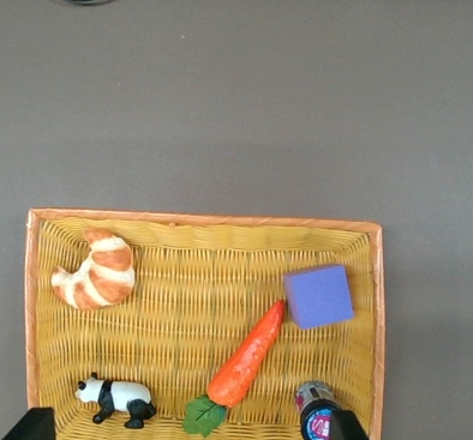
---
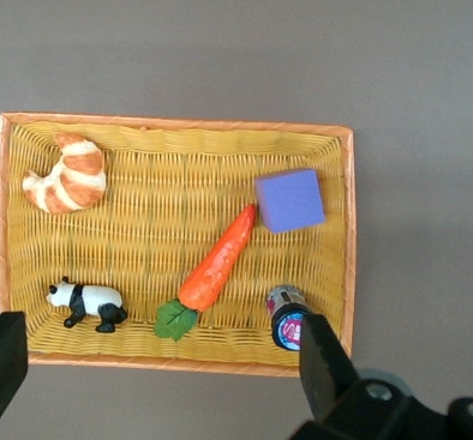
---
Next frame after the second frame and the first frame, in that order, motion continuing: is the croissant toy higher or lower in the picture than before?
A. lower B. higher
A
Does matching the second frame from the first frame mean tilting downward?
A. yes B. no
A
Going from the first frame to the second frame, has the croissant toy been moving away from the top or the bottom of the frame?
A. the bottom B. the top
A
